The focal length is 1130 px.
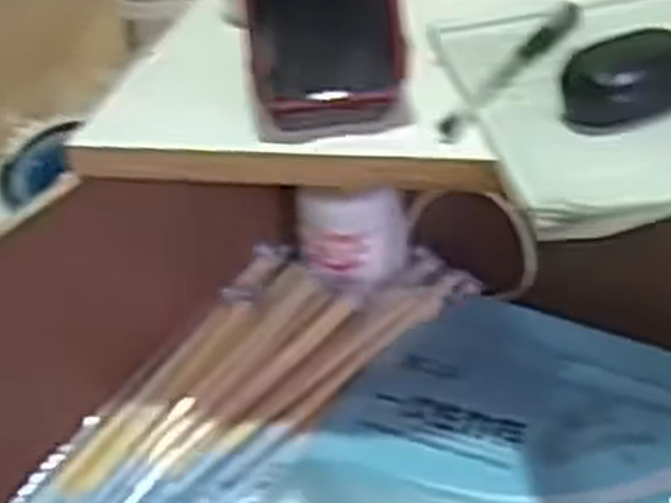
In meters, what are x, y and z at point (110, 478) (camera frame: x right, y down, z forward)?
(-0.122, 0.124, 0.626)

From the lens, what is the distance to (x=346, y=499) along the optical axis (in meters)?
0.593

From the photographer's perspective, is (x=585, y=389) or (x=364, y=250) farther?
(x=364, y=250)

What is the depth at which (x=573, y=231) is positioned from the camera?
479 millimetres

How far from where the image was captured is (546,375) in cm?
62.9

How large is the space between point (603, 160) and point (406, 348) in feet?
0.687

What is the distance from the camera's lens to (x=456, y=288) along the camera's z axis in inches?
28.82

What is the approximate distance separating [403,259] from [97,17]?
27.19 inches

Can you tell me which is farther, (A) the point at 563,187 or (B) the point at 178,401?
(B) the point at 178,401

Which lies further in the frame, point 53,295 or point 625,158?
point 53,295

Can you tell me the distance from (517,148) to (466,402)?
0.547ft

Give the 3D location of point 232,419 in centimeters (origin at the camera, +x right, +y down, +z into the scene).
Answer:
(-5.8, 9.6, 65.0)

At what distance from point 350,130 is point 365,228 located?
0.169 m

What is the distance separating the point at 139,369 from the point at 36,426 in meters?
0.069

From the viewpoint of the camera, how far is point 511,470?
580 mm

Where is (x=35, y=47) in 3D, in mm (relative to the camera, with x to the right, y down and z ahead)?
(-327, -223, 1247)

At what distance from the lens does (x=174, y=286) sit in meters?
0.665

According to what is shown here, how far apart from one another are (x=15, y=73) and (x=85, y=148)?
0.699 m

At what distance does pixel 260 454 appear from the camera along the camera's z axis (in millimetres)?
630

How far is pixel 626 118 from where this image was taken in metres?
0.535

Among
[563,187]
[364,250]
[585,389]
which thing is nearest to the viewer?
[563,187]

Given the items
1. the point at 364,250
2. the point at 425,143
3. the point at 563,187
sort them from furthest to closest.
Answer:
the point at 364,250 → the point at 425,143 → the point at 563,187

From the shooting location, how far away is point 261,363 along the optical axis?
667mm
